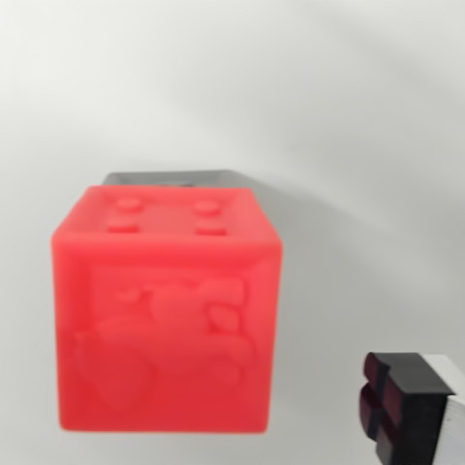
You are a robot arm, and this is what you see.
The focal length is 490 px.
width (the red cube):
5.3 cm
